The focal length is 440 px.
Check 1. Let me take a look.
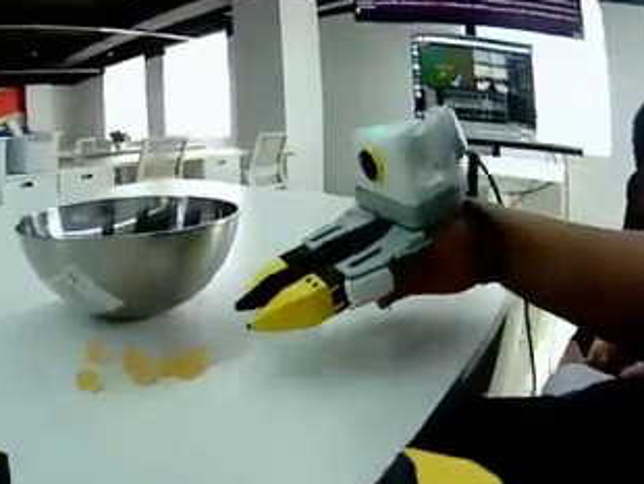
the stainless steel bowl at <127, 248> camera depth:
28 centimetres
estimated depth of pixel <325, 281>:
29 centimetres
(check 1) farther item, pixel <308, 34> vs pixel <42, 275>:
pixel <308, 34>
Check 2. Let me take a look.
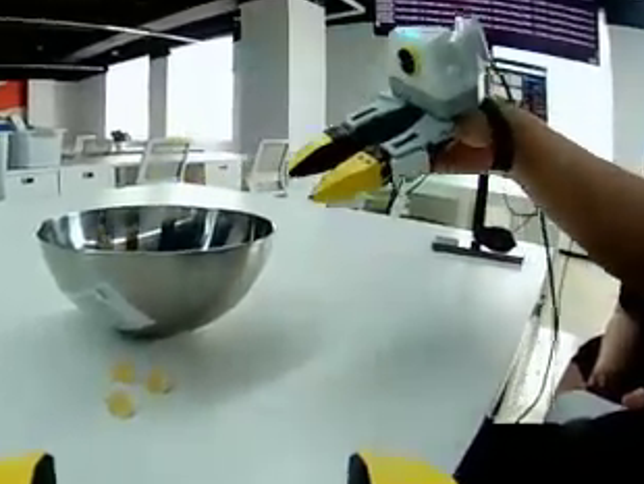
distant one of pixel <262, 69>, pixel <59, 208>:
pixel <262, 69>
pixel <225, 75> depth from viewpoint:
525 centimetres
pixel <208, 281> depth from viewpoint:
29 centimetres
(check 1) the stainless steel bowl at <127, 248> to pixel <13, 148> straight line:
254 centimetres
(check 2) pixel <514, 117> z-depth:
39 centimetres
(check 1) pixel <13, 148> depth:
210 centimetres
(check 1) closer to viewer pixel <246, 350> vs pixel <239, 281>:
pixel <246, 350>
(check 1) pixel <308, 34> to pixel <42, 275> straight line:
500 centimetres
